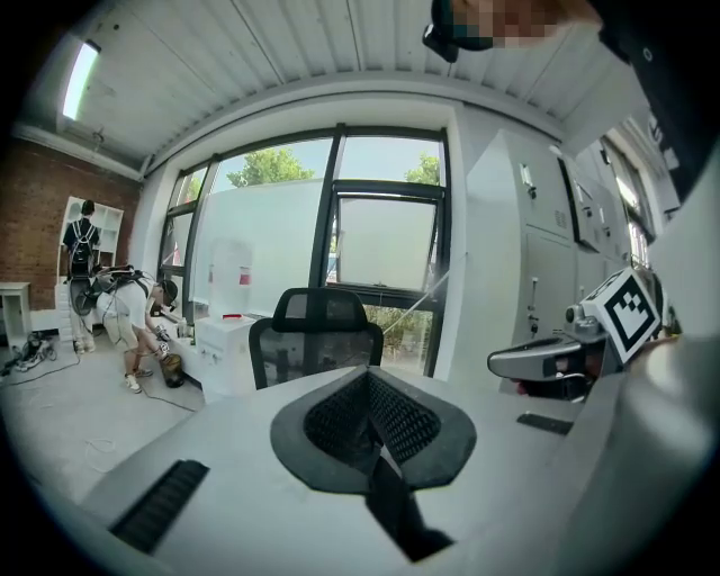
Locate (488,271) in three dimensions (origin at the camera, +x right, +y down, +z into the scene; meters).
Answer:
(0.523, -0.063, 0.607)

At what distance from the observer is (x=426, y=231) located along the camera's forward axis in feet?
4.11

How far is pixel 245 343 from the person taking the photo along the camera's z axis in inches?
32.79

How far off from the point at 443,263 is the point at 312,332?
943mm

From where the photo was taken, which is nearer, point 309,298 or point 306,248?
point 309,298

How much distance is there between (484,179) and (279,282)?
149.8cm

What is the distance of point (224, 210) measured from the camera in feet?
4.59

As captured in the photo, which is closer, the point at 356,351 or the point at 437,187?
the point at 356,351

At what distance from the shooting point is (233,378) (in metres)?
0.72

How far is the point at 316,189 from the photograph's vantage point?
50.04 inches

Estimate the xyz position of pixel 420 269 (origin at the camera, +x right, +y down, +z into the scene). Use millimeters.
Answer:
(467, -141, 1328)

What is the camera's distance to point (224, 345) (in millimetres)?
701

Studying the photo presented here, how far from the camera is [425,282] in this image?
1.34 meters

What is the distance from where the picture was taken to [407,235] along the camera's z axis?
1.28 meters

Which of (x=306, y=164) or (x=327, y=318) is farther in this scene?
(x=306, y=164)

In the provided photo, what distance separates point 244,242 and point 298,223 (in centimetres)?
53.0

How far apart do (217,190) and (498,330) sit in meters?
2.69
